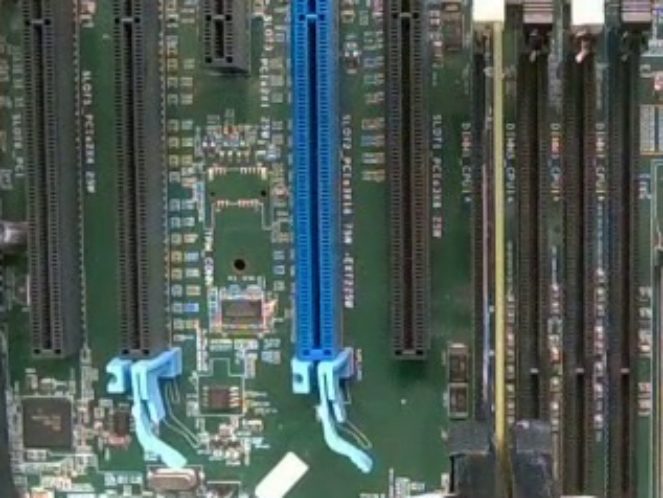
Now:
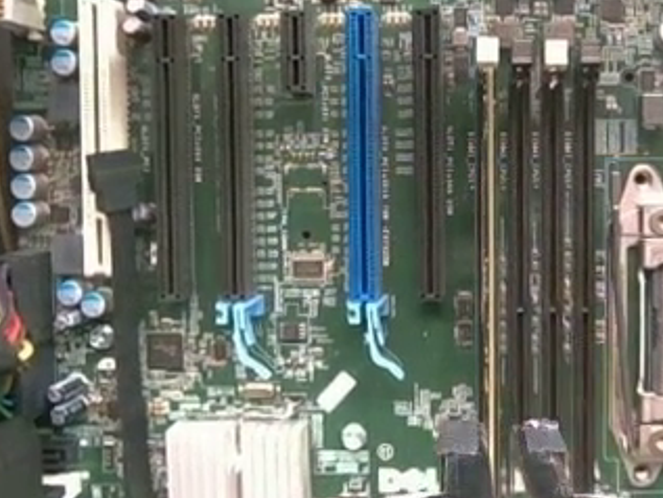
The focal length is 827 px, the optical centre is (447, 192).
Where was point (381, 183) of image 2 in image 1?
[341, 193]
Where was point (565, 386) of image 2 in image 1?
[596, 474]
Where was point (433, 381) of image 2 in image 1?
[414, 468]
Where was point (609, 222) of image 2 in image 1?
[658, 248]
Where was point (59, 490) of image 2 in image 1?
out of view
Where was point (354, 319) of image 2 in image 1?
[301, 386]
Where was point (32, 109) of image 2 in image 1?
out of view
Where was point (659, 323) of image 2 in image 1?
out of view
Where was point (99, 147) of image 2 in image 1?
out of view
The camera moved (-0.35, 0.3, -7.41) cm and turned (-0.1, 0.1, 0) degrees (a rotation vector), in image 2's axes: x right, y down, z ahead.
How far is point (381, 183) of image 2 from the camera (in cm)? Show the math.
In image 1: (341, 193)
Lens distortion: small
Without the rotation = (341, 193) rotated by (0.1, -0.1, 0) degrees = (340, 192)
Parallax in x = 340 - 381 = -41 px
Pixels from centre = 340 - 447 = -107 px
Depth = (focal length * move right - pixels from centre * move ahead) / parallax = (827 * (-0.35) - (-107) * (-7.41)) / (-41) = (-289.45 - 792.87) / (-41) = -1082.32 / (-41) = 26.4 cm
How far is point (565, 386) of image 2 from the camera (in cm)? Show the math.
In image 1: (596, 474)
Lens distortion: small
Without the rotation = (596, 474) rotated by (0.1, -0.1, 0) degrees = (594, 472)
Parallax in y = 472 - 386 = 86 px
Pixels from centre = 472 - 192 = 280 px
Depth = (focal length * move down - pixels from centre * move ahead) / parallax = (827 * 0.3 - 280 * (-7.41)) / 86 = (248.1 - (-2074.8)) / 86 = 2322.9 / 86 = 27.0 cm
